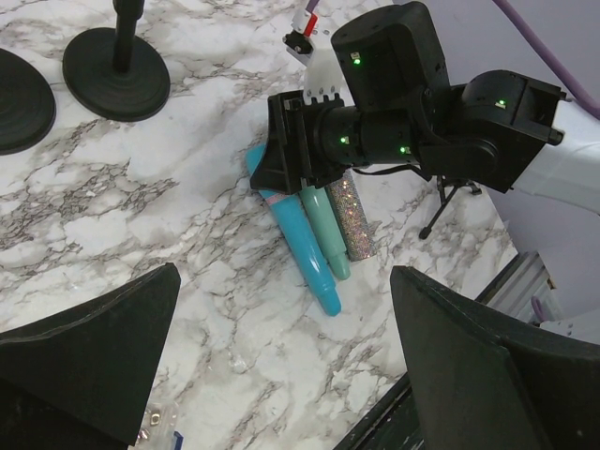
From the camera's point of view, which is nearer: the spot at column 520, row 358 or the spot at column 69, row 156?
the spot at column 520, row 358

Is the camera closer to the spot at column 153, row 59 than to the spot at column 313, row 96?
no

Give an estimate of the distance between the spot at column 296, row 369 and the spot at column 520, row 358. I need it in cm. Round it. Say it as you would aloud.
forty-two centimetres

Is the camera more than 18 centimetres away from the spot at column 155, row 397?
yes

What distance is the spot at column 149, row 277 from the camera at, in cm? Round it. Say it as you would aloud.
thirteen centimetres

camera to the spot at column 296, row 369 distance pls
I need it in cm. Round it. Say it as you would aloud.
forty-five centimetres

